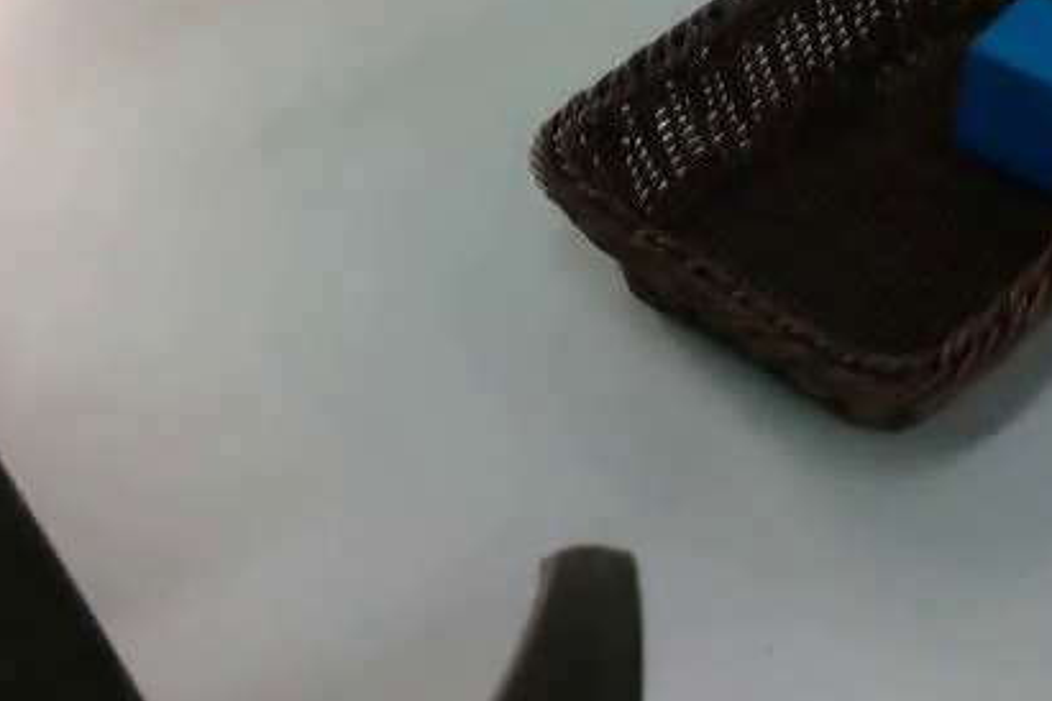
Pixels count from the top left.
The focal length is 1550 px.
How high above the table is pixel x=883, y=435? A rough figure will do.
Approximately 0.00 m
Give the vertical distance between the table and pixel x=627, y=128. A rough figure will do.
Approximately 0.05 m
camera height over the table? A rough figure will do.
Approximately 0.44 m
